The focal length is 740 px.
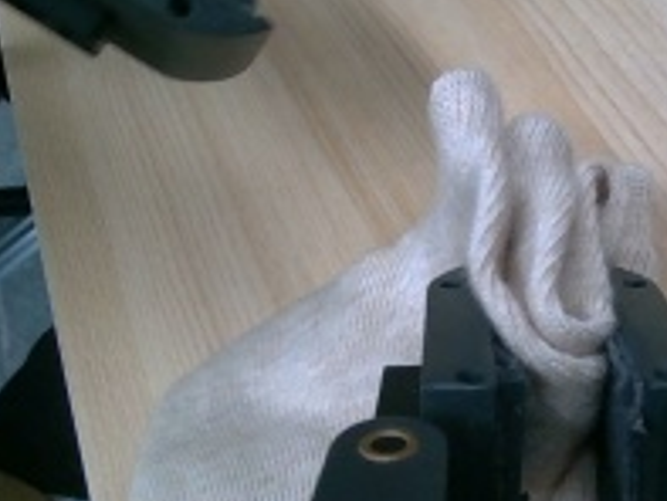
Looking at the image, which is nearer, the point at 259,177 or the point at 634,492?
the point at 634,492

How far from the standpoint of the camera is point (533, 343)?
77 millimetres

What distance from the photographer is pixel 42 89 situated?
0.856 ft

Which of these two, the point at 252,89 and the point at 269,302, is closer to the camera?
the point at 269,302

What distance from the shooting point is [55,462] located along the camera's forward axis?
304mm

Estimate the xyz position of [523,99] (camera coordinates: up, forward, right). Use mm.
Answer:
(32, 150, 40)

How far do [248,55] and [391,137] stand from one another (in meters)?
0.061

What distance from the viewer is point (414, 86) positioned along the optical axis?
16.9cm

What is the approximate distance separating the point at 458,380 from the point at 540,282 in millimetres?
20

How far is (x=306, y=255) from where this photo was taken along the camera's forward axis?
0.164 meters

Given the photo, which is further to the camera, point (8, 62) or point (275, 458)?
point (8, 62)

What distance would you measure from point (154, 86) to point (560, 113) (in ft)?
0.424

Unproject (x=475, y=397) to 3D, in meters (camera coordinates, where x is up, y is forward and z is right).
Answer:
(-0.014, 0.066, 0.013)

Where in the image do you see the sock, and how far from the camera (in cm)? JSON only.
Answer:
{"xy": [526, 248], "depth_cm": 8.4}

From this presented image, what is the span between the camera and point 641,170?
112mm

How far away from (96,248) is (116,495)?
69 millimetres

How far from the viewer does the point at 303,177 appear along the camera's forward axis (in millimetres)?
176

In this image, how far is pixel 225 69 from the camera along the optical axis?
11.2 cm
